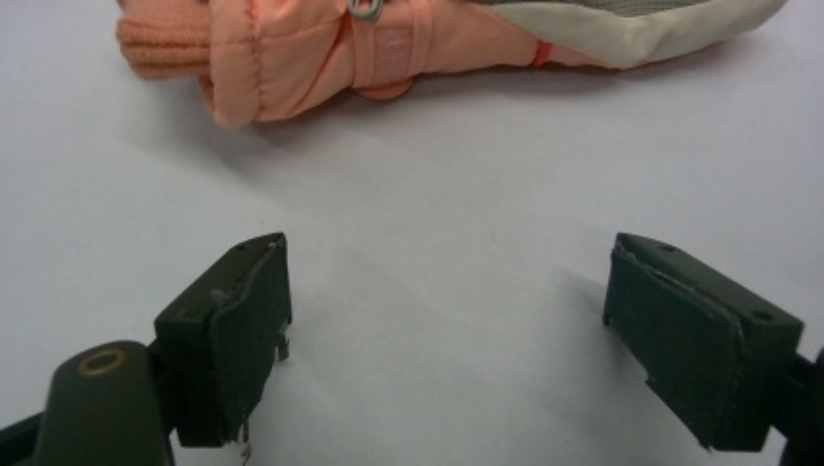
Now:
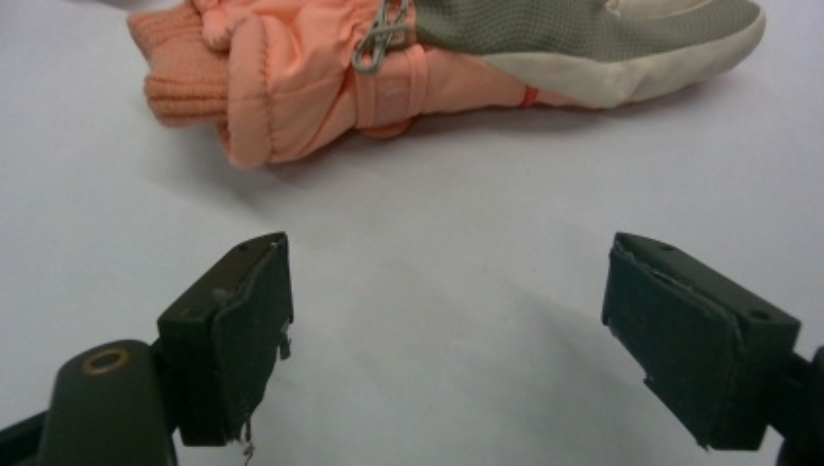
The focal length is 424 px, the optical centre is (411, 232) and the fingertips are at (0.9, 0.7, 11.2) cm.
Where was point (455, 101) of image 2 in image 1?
[461, 58]
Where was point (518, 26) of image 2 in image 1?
out of view
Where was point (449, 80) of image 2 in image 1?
[455, 32]
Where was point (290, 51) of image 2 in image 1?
out of view
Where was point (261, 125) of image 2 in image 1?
[248, 74]
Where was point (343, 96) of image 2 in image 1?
[339, 46]
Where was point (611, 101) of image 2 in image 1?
[629, 60]
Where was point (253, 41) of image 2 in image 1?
out of view
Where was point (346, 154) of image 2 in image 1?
[343, 116]
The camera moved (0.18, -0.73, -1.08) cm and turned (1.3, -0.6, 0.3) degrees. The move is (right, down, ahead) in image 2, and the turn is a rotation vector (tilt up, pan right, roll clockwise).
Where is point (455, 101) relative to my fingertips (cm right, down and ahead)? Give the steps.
In image 1: (461, 58)
Lens distortion: small
Without the rotation = (461, 58) rotated by (-1.3, 0.6, -0.3) degrees = (464, 69)
Parallax in y = 69 - 101 = -32 px
Pixels from centre = 69 - 232 = -163 px
Depth = (focal length * move down - pixels from centre * move ahead) / parallax = (424 * (-0.73) - (-163) * (-1.08)) / (-32) = (-309.52 - 176.04) / (-32) = -485.56 / (-32) = 15.2 cm
Right of the camera = (x - centre x) * depth / focal length = (455 - 411) * 15.2 / 424 = 1.6 cm
Down from the camera = (y - centre y) * depth / focal length = (101 - 232) * 15.2 / 424 = -4.7 cm
Offset = (right, down, depth) - fingertips = (1.6, -4.7, 15.2) - (0.9, 0.7, 11.2) = (0.7, -5.4, 4.0) cm
Would the fingertips close on that exact spot? no
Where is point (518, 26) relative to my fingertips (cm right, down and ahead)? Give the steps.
In image 1: out of view, so can't triangulate
Depth by eye ≈ 13.1 cm
Right of the camera = (x - centre x) * depth / focal length = (518 - 411) * 13.1 / 424 = 3.3 cm
Down from the camera = (y - centre y) * depth / focal length = (26 - 232) * 13.1 / 424 = -6.4 cm
Offset = (right, down, depth) - fingertips = (3.3, -6.4, 13.1) - (0.9, 0.7, 11.2) = (2.4, -7.1, 1.9) cm
Would the fingertips close on that exact spot? no
